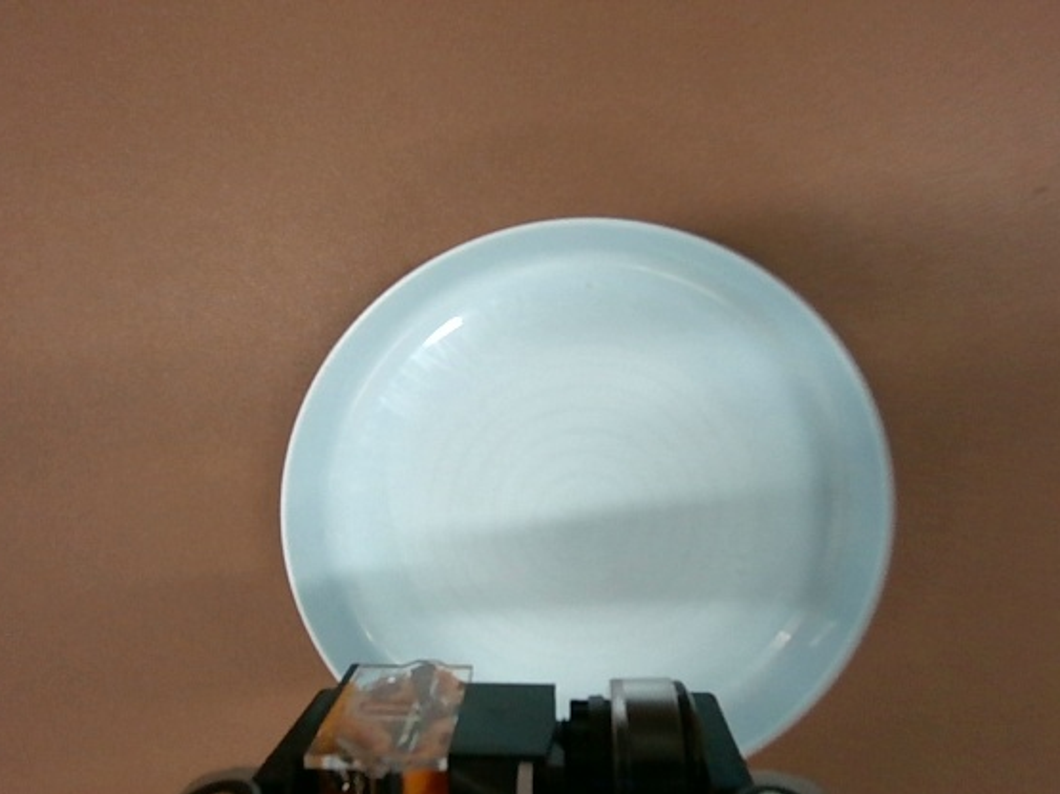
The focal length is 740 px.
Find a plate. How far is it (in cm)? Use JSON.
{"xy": [587, 459], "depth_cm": 23.6}
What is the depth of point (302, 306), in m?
0.229
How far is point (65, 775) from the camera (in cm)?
26.8
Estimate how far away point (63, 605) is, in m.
0.252
